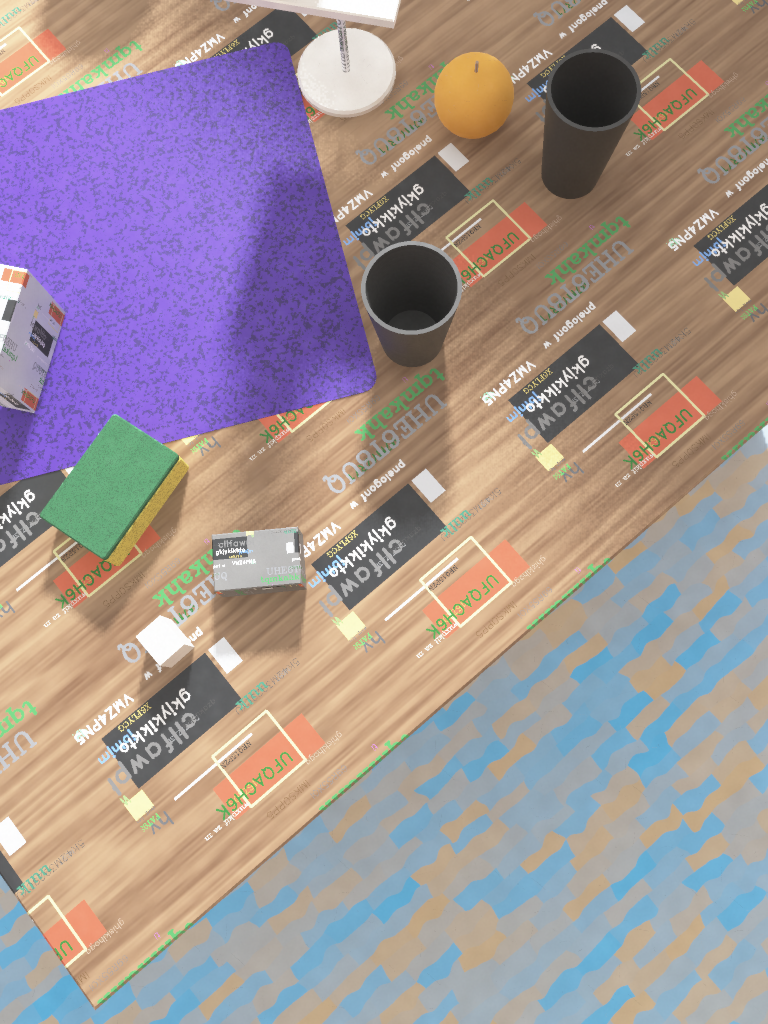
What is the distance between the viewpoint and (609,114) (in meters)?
0.687

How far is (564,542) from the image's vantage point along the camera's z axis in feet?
2.219

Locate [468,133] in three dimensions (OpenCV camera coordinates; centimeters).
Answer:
(6.6, -29.7, 72.1)

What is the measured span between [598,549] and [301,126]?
0.420 m

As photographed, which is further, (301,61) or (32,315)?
(301,61)

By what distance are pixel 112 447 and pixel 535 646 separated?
2.555 ft

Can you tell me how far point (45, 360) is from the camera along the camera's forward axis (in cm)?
71.0

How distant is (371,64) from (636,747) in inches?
36.24

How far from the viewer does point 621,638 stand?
128.3cm

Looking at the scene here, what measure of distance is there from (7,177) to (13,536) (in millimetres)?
302

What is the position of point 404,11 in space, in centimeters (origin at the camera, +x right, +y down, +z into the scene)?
(1.7, -42.3, 77.6)

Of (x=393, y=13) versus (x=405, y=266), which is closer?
(x=393, y=13)

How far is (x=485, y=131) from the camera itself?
0.720m

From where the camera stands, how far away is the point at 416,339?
0.633 m

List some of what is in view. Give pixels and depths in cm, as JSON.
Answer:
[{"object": "block", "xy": [165, 642], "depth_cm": 64.0}, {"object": "cup", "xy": [411, 300], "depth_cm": 70.2}]

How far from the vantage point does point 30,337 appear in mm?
680

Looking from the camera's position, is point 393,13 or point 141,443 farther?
point 141,443

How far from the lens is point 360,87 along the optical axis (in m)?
0.753
